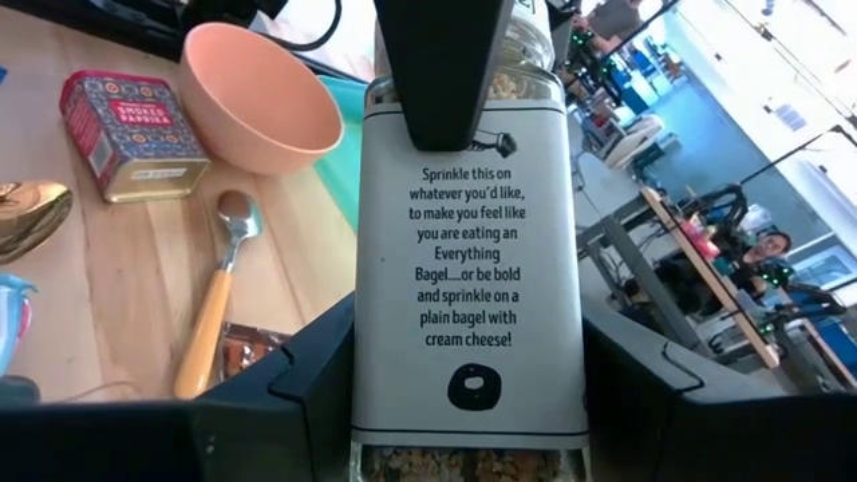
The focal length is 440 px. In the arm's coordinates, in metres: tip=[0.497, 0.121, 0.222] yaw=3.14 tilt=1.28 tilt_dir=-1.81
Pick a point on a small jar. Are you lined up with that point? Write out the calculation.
Small jar: at (525, 81)
Going straight down, the gripper lands: below the picture
Offset right in the picture ~ -0.025 m
Offset up in the picture ~ 0.019 m
Picture right, in the arm's axes = (cos(yaw), sin(yaw)) = (cos(3.14), sin(3.14)) = (-1.000, 0.002)
Picture up, in the arm's axes = (-sin(yaw), cos(yaw)) = (-0.002, -1.000)
Move = offset right * picture right + offset up * picture up = -0.025 * (-1.000, 0.002) + 0.019 * (-0.002, -1.000) = (0.025, -0.019) m
Target = tip + move = (0.497, 0.121) + (0.025, -0.019) = (0.522, 0.102) m
Length of the move = sqrt(0.025**2 + (-0.019)**2) = 0.031 m
Lined up (within 0.02 m)? 0.031 >= 0.02, so no
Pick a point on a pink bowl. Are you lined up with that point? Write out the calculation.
Pink bowl: at (260, 106)
Going straight down, the gripper lands: below the picture
Offset right in the picture ~ -0.077 m
Offset up in the picture ~ 0.354 m
Picture right, in the arm's axes = (cos(yaw), sin(yaw)) = (cos(3.14), sin(3.14)) = (-1.000, 0.002)
Picture up, in the arm's axes = (-sin(yaw), cos(yaw)) = (-0.002, -1.000)
Move = offset right * picture right + offset up * picture up = -0.077 * (-1.000, 0.002) + 0.354 * (-0.002, -1.000) = (0.076, -0.354) m
Target = tip + move = (0.497, 0.121) + (0.076, -0.354) = (0.573, -0.233) m
Length of the move = sqrt(0.076**2 + (-0.354)**2) = 0.362 m
Lined up (within 0.02 m)? 0.362 >= 0.02, so no
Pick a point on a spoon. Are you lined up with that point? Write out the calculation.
Spoon: at (236, 206)
Going straight down, the gripper lands: below the picture
Offset right in the picture ~ -0.050 m
Offset up in the picture ~ 0.226 m
Picture right, in the arm's axes = (cos(yaw), sin(yaw)) = (cos(3.14), sin(3.14)) = (-1.000, 0.002)
Picture up, in the arm's axes = (-sin(yaw), cos(yaw)) = (-0.002, -1.000)
Move = offset right * picture right + offset up * picture up = -0.050 * (-1.000, 0.002) + 0.226 * (-0.002, -1.000) = (0.050, -0.226) m
Target = tip + move = (0.497, 0.121) + (0.050, -0.226) = (0.547, -0.105) m
Length of the move = sqrt(0.050**2 + (-0.226)**2) = 0.231 m
Lined up (within 0.02 m)? 0.231 >= 0.02, so no
